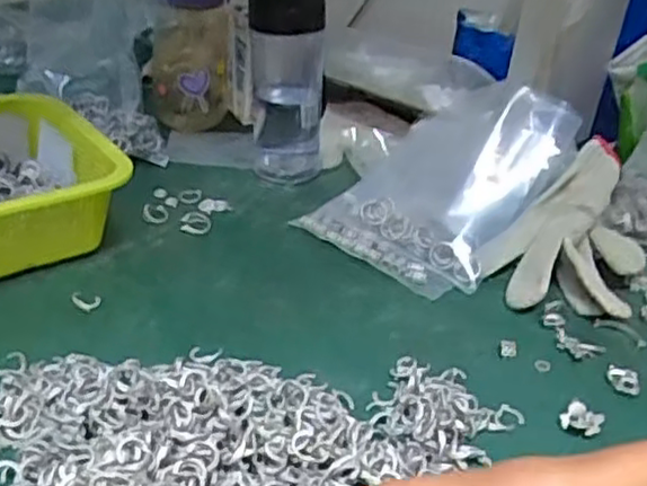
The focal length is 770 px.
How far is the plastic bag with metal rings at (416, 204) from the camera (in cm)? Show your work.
Endpoints: (366, 263), (568, 105)
Physical size: about 22.4 cm
Size in the image = sqrt((568 - 366)^2 + (263 - 105)^2) = 256 px
Depth = focal length * physical size / size in the image = 770 * 22.4 / 256 = 67.4 cm
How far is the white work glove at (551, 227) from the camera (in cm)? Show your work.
Endpoints: (595, 136), (596, 316)
Physical size: about 14.5 cm
Size in the image = sqrt((596 - 595)^2 + (316 - 136)^2) = 180 px
Depth = focal length * physical size / size in the image = 770 * 14.5 / 180 = 62.0 cm
